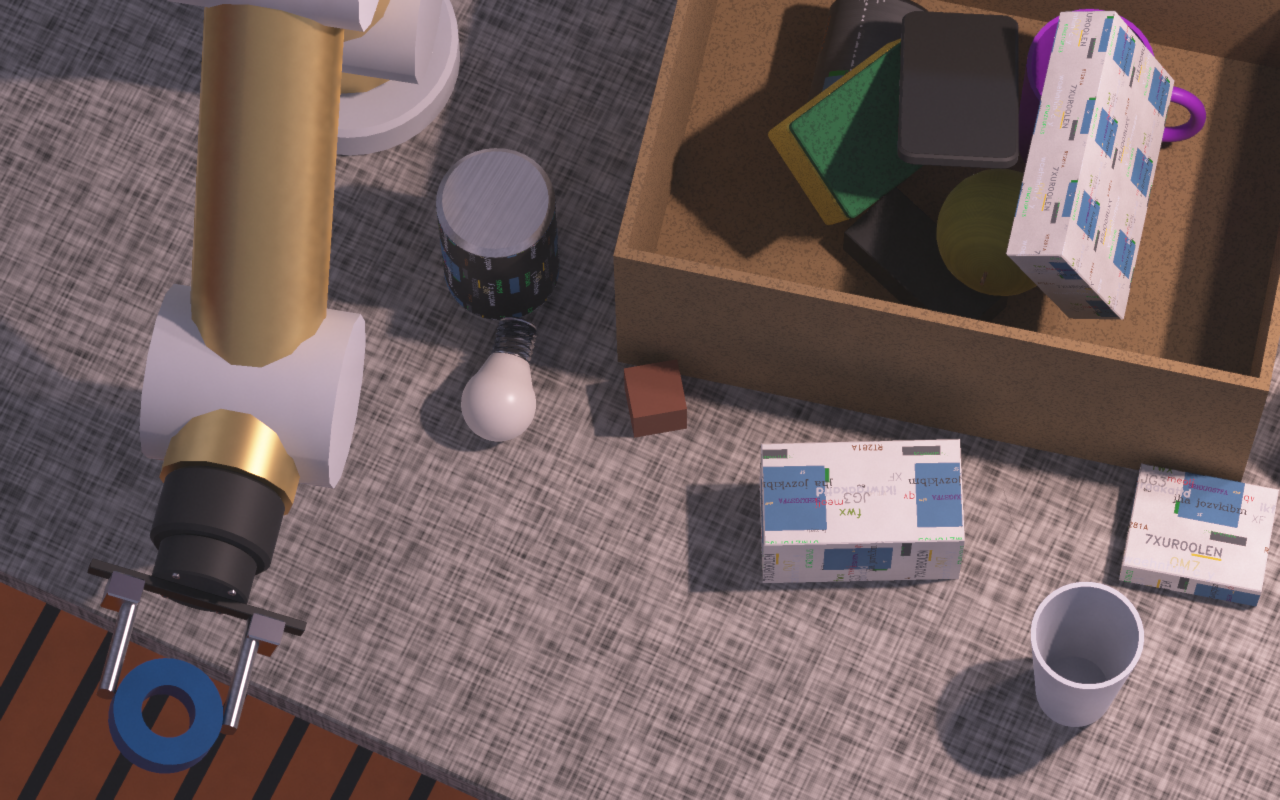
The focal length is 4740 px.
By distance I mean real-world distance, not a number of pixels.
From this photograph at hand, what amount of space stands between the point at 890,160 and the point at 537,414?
277mm

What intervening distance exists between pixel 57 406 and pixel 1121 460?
2.208 ft

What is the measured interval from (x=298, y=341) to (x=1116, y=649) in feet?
1.75

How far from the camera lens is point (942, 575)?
2.95m

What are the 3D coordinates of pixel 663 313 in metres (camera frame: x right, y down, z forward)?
(0.014, -0.053, 2.923)

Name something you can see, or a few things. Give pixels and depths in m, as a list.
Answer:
- bulb [503,384]: 2.960 m
- phone [959,90]: 2.906 m

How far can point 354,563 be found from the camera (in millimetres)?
2967

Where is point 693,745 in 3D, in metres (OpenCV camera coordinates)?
(0.033, 0.213, 2.921)

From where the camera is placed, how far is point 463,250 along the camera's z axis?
2.93 metres

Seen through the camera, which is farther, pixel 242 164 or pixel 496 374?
pixel 496 374

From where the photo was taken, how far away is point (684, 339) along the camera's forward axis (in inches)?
116.34

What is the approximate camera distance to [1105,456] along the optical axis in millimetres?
2976

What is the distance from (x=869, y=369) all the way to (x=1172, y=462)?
20.1cm

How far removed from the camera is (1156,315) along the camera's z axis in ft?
9.91

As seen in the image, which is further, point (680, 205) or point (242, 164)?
point (680, 205)

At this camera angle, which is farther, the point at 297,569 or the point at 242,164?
the point at 297,569

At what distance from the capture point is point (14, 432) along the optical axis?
9.848ft

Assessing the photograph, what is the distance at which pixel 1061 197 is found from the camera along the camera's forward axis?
9.309 feet
